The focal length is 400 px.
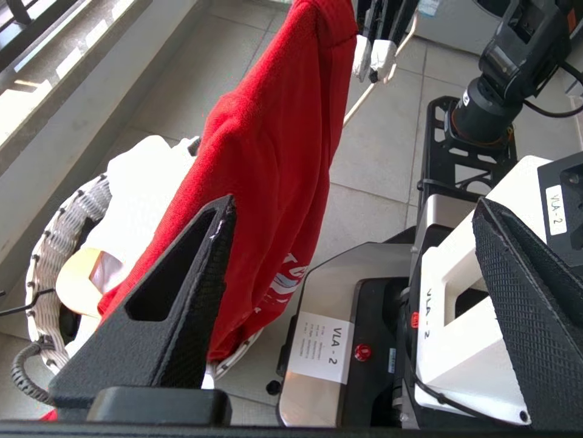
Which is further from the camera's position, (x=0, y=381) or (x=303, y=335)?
(x=0, y=381)

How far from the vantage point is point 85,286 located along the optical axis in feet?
1.895

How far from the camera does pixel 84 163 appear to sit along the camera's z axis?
104.3cm

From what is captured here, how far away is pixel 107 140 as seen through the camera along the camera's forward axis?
3.637 feet

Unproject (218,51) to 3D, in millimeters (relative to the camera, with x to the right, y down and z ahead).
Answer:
(-249, -578, 1389)

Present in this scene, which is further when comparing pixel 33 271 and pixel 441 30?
pixel 441 30

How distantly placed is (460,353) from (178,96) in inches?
45.51

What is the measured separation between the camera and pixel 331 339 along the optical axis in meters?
0.662

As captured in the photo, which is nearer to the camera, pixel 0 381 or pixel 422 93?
pixel 0 381

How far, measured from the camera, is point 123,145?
3.749 ft

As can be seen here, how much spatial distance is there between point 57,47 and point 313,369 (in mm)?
882

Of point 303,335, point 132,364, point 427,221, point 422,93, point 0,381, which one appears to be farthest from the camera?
point 422,93

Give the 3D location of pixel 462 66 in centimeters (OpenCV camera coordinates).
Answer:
(68.6, -61.1, 154.0)

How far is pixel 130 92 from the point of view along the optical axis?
116.1 cm

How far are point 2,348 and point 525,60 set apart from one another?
1.069 metres

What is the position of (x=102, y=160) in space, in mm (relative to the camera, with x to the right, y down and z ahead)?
(-512, -157, 1111)

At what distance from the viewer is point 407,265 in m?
0.749

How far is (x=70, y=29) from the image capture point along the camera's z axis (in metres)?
0.954

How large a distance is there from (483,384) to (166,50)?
1.294m

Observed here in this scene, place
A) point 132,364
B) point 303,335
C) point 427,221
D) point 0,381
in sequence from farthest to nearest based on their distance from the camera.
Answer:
point 0,381 > point 303,335 > point 427,221 > point 132,364

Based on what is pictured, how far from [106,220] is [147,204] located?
0.063 metres

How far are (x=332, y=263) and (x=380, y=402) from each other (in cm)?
25.2

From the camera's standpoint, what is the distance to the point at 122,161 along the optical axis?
2.185 ft
